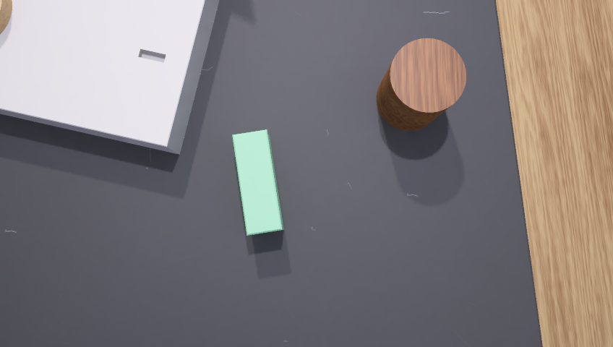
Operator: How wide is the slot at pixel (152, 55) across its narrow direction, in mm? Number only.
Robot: 5
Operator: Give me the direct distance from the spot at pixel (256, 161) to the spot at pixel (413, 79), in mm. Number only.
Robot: 100
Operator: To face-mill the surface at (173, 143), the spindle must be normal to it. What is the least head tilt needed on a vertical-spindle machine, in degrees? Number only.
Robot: 90
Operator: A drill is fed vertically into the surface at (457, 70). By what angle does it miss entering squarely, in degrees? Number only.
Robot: 0
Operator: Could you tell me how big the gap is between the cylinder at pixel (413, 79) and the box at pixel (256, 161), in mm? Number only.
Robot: 73
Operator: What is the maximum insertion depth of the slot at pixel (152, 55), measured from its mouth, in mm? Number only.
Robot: 5
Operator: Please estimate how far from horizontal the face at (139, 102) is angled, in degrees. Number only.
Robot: 0
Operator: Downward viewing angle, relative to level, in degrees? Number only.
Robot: 84
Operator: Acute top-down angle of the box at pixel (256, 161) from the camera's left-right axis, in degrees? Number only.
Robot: 81
